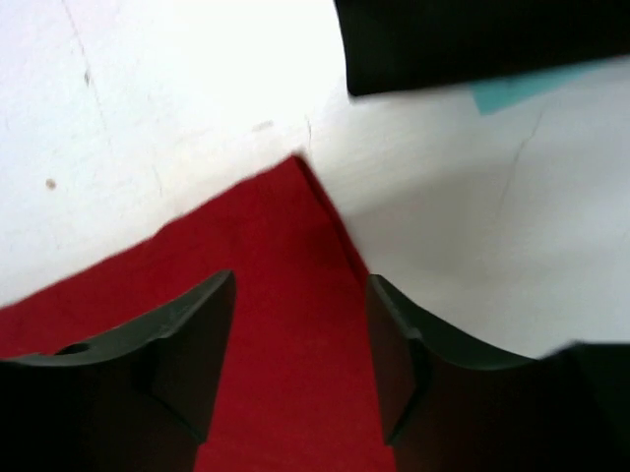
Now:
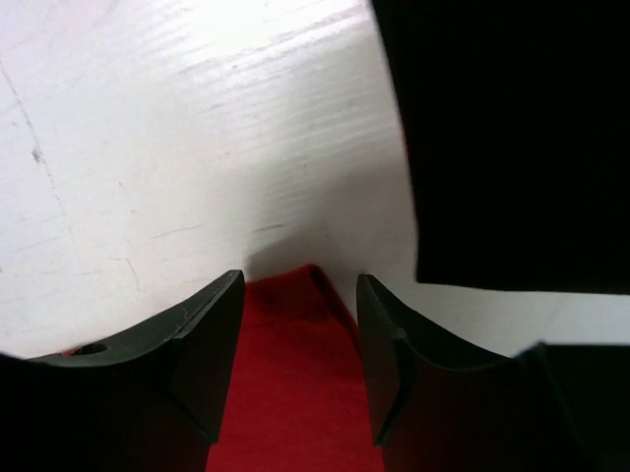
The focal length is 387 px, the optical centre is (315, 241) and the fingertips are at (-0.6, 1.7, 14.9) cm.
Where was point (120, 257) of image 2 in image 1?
[148, 164]
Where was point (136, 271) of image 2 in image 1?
[160, 178]
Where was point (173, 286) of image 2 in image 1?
[189, 188]
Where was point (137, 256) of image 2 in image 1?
[161, 162]
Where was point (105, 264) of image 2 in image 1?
[136, 172]
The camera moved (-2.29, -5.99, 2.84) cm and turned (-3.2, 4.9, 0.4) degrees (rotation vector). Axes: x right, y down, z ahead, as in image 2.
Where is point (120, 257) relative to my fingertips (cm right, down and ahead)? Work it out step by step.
In image 1: (148, 164)
Lens distortion: small
Without the rotation = (148, 164) rotated by (3.2, -4.9, -0.4) degrees = (104, 139)
Disparity in y = 139 - 257 = -118 px
Pixels from centre = 139 - 241 = -102 px
Depth = (focal length · move down - pixels from centre · move ahead) / disparity = (387 · (-5.99) - (-102) · 2.84) / (-118) = (-2318.13 - (-289.68)) / (-118) = -2028.45 / (-118) = 17.2 cm
Right of the camera = (x - centre x) · depth / focal length = (120 - 315) · 17.2 / 387 = -8.7 cm
Down from the camera = (y - centre y) · depth / focal length = (257 - 241) · 17.2 / 387 = 0.7 cm
From the fingertips = (right, down, depth) - fingertips = (-8.7, 0.7, 17.2) - (-0.6, 1.7, 14.9) = (-8.1, -1.0, 2.3) cm
Would closing now pinch that exact spot? no
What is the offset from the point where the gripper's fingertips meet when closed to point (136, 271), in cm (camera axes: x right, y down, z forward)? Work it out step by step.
In image 1: (160, 178)
Lens distortion: small
Without the rotation = (160, 178) rotated by (3.2, -4.9, -0.4) degrees = (118, 154)
Disparity in y = 154 - 271 = -117 px
Pixels from centre = 154 - 241 = -87 px
Depth = (focal length · move down - pixels from centre · move ahead) / disparity = (387 · (-5.99) - (-87) · 2.84) / (-117) = (-2318.13 - (-247.08)) / (-117) = -2071.05 / (-117) = 17.7 cm
Right of the camera = (x - centre x) · depth / focal length = (136 - 315) · 17.7 / 387 = -8.2 cm
Down from the camera = (y - centre y) · depth / focal length = (271 - 241) · 17.7 / 387 = 1.4 cm
From the fingertips = (right, down, depth) - fingertips = (-8.2, 1.4, 17.7) - (-0.6, 1.7, 14.9) = (-7.6, -0.3, 2.8) cm
Would closing now pinch that exact spot? no
